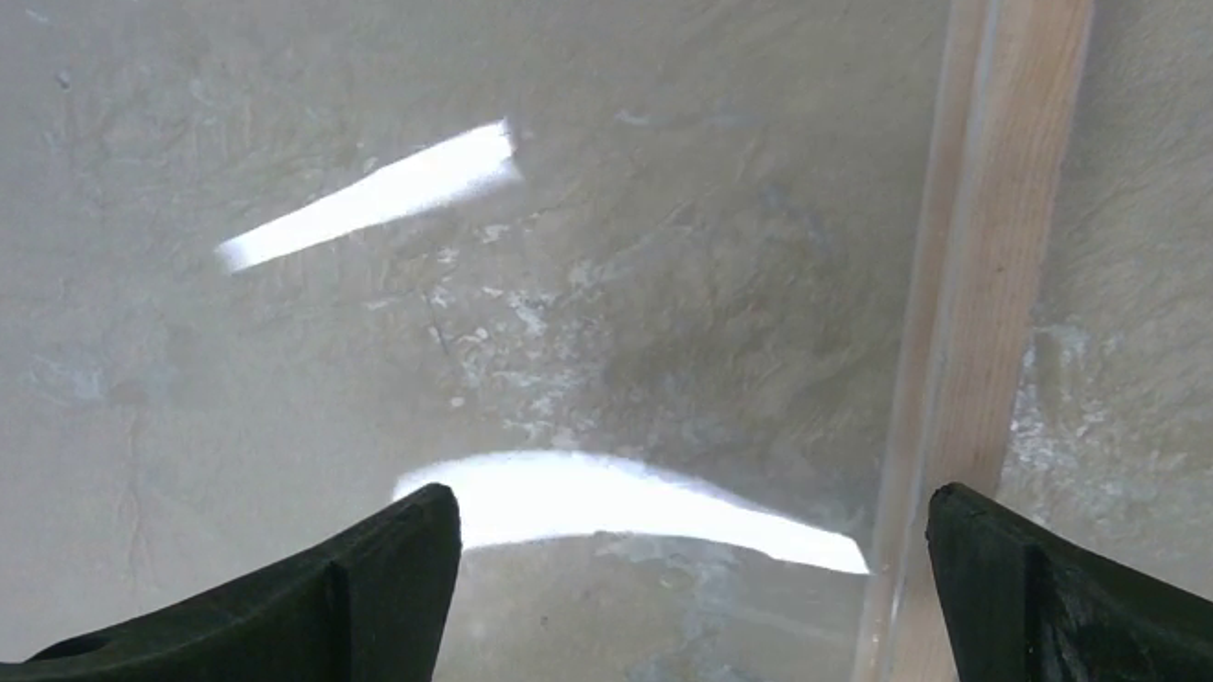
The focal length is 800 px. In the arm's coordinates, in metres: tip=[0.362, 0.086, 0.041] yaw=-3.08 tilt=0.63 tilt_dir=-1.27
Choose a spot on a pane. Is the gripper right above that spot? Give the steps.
Pane: at (636, 306)
Spot straight below the gripper: (719, 447)
Offset right in the image ≈ -0.017 m
Offset up in the image ≈ 0.031 m
Image right, in the arm's axes = (cos(yaw), sin(yaw)) = (cos(-3.08), sin(-3.08)) = (-0.998, -0.062)
Image up, in the arm's axes = (-sin(yaw), cos(yaw)) = (0.062, -0.998)
Move = offset right × image right + offset up × image up = -0.017 × (-0.998, -0.062) + 0.031 × (0.062, -0.998) = (0.019, -0.030) m
Goal = tip + move = (0.362, 0.086) + (0.019, -0.030) = (0.381, 0.056) m
Length of the move = √(0.019² + (-0.030)²) = 0.036 m
Lined up (within 0.02 m)? 0.036 ≥ 0.02, so no
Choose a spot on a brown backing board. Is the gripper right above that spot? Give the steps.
Brown backing board: at (1020, 15)
Spot straight below the gripper: (719, 447)
Offset right in the image ≈ 0.055 m
Offset up in the image ≈ 0.087 m
Image right, in the arm's axes = (cos(yaw), sin(yaw)) = (cos(-3.08), sin(-3.08)) = (-0.998, -0.062)
Image up, in the arm's axes = (-sin(yaw), cos(yaw)) = (0.062, -0.998)
Move = offset right × image right + offset up × image up = 0.055 × (-0.998, -0.062) + 0.087 × (0.062, -0.998) = (-0.049, -0.090) m
Goal = tip + move = (0.362, 0.086) + (-0.049, -0.090) = (0.313, -0.004) m
Length of the move = √((-0.049)² + (-0.090)²) = 0.102 m
Lined up (within 0.02 m)? 0.102 ≥ 0.02, so no
